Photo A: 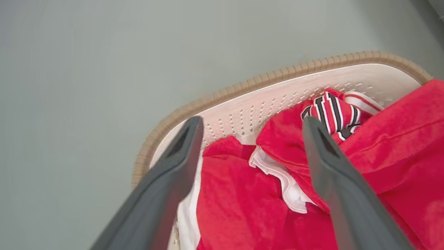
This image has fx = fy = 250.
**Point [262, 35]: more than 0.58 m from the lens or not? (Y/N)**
N

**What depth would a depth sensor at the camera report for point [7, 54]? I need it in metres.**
Close to 0.334 m.

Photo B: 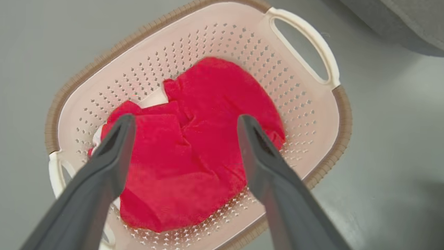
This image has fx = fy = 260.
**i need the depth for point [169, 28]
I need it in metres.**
Roughly 0.263 m.

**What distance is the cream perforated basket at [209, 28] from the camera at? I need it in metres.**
I'd say 0.317 m.

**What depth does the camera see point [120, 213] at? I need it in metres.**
The depth is 0.251 m.

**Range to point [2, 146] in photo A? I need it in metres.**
Depth: 0.310 m.

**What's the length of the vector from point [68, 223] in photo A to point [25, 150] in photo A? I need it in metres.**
Somewhere around 0.101 m.

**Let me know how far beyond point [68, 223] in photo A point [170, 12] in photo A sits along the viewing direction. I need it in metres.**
0.051 m.

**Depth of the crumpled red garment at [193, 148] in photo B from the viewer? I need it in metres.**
Roughly 0.345 m from the viewpoint.

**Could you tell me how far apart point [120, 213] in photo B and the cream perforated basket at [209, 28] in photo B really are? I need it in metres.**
Around 0.239 m, point to point.

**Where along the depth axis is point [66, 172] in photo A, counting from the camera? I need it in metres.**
It's about 0.307 m away.

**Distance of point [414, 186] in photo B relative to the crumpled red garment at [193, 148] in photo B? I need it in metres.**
About 0.329 m.

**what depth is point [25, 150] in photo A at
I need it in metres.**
Depth: 0.310 m.

